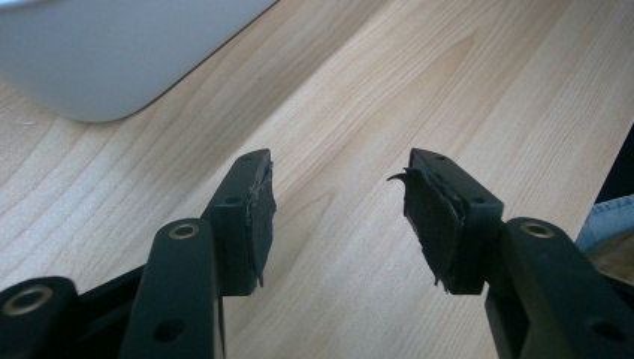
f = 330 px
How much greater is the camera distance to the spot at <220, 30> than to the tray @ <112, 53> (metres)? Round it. The spot at <220, 30> is farther by 0.04 m.
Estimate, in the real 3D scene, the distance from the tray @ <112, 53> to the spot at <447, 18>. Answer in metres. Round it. Straight line: 0.19 m.
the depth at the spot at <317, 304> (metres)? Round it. Close to 0.15 m.
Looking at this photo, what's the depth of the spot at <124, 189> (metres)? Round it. Approximately 0.15 m.
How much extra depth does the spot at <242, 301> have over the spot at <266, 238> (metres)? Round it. 0.05 m farther.
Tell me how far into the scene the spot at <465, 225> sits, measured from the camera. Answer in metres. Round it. Looks like 0.08 m.
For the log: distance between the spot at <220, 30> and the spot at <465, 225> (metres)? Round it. Straight line: 0.14 m.
